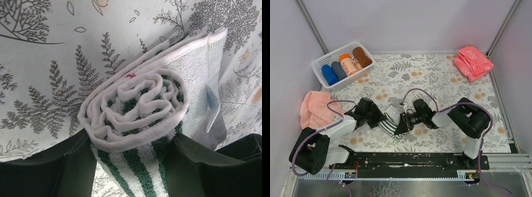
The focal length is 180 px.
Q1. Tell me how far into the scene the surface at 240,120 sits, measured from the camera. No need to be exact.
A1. 361 millimetres.

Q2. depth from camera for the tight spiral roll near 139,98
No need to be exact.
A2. 112 millimetres.

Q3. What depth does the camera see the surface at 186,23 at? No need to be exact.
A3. 147 millimetres.

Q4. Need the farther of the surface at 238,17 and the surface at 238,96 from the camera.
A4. The surface at 238,96.

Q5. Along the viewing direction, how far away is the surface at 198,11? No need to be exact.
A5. 147 millimetres.

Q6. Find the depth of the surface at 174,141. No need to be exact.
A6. 99 millimetres.

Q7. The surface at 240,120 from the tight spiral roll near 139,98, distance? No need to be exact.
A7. 338 millimetres.

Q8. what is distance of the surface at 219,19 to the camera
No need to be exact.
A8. 166 millimetres.

